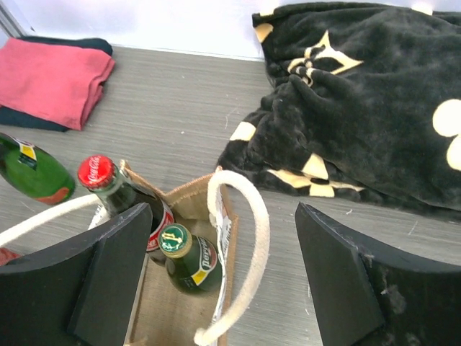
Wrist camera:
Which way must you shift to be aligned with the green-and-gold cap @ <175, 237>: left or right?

Left

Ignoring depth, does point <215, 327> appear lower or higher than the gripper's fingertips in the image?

Lower

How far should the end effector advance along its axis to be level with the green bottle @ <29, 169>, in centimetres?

Around 17.3 cm

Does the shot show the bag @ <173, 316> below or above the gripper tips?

Below

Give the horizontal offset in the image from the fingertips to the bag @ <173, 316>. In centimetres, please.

6.9 cm to the left

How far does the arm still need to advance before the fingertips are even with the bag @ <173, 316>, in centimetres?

Around 1.5 cm

